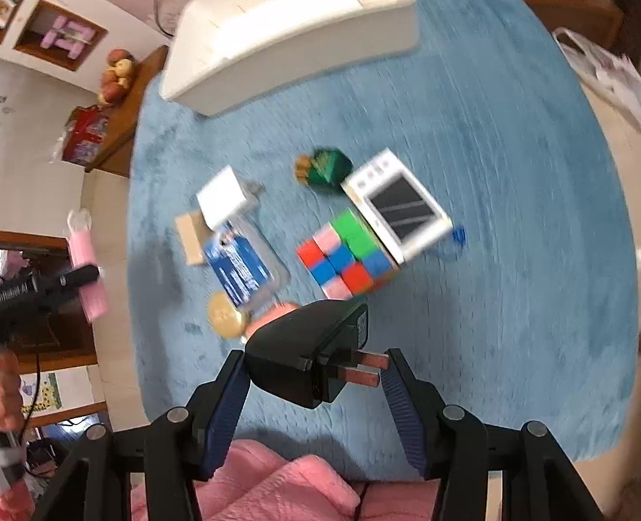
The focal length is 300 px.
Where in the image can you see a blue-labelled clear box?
[243,267]

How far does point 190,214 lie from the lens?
0.29 metres

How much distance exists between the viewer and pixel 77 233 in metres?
0.21

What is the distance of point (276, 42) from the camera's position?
229 millimetres

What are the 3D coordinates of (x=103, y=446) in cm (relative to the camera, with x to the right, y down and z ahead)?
(-5.6, 4.7, 4.9)

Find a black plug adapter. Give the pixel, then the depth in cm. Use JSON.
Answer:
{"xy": [308, 353], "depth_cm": 9.5}

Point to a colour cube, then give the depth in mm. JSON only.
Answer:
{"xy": [344, 260], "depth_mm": 215}

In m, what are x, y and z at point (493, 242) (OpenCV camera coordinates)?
(0.145, -0.017, 0.219)

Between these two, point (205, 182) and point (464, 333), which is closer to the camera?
point (464, 333)

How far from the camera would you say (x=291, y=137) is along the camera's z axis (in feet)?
0.99

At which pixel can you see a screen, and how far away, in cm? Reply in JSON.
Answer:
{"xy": [401, 207], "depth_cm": 23.3}

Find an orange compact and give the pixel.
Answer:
(272, 315)

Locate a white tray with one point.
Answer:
(293, 22)

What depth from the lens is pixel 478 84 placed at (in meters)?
0.23

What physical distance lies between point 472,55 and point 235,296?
14.01 inches

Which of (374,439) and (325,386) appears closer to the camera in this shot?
(325,386)

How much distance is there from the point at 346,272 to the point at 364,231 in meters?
0.03

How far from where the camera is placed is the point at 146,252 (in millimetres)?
382

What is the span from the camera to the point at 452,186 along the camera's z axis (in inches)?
9.29

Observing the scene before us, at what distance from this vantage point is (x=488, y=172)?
0.734 ft

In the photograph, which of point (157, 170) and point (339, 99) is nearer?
point (339, 99)

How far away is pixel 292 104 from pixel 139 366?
0.43 metres

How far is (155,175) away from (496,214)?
0.45 meters
